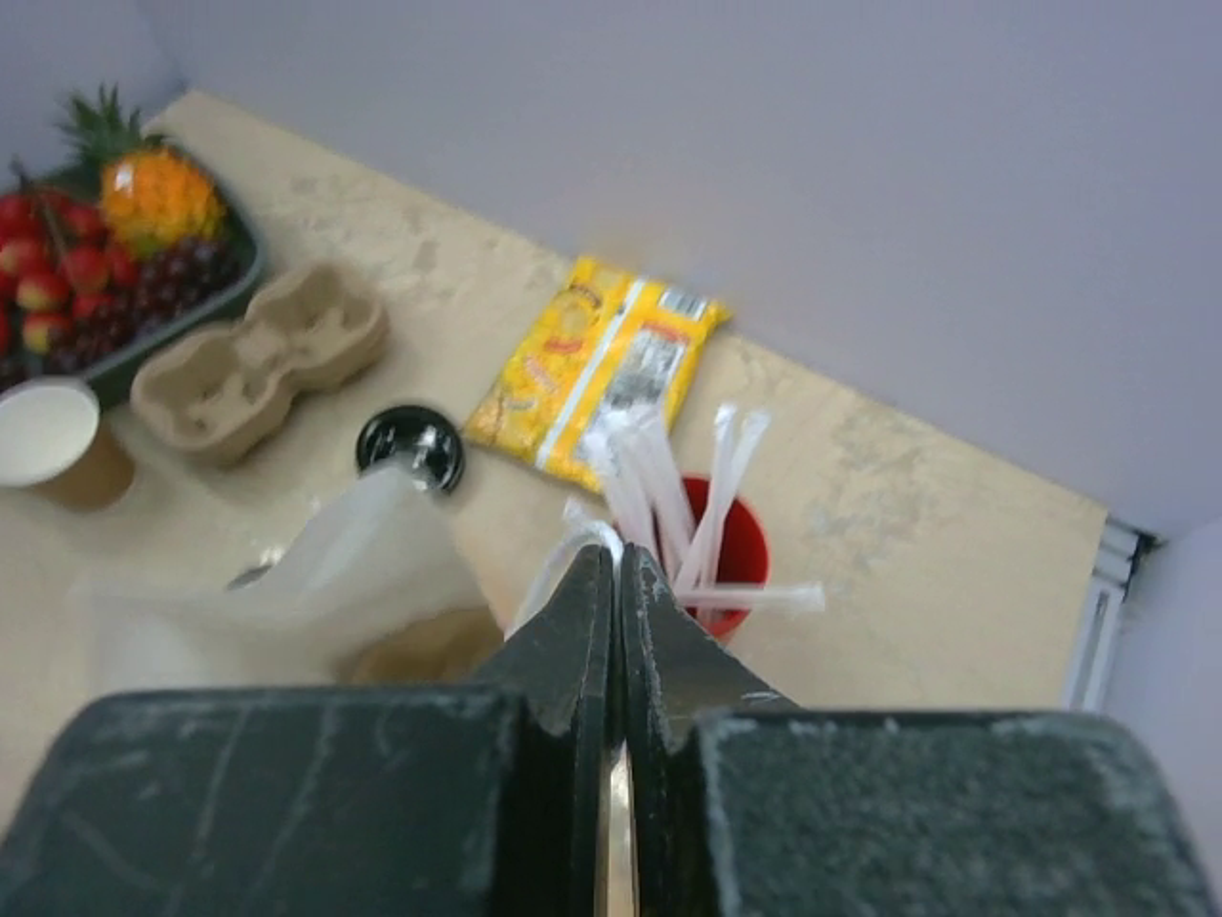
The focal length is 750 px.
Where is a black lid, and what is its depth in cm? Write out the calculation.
Location: (413, 430)
Edge pixels: (362, 431), (462, 456)
Span in pixels = √((462 - 362)² + (456 - 431)²) = 103 px
Actual span ≈ 8.6 cm
Distance from the camera = focal length × actual span / span in pixels = 750 × 8.6 / 103 = 62.6 cm
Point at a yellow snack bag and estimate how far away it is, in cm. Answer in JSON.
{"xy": [617, 339], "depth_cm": 70.4}
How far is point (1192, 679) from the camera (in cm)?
55.5
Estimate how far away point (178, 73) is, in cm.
88.7
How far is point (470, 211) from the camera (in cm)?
81.3
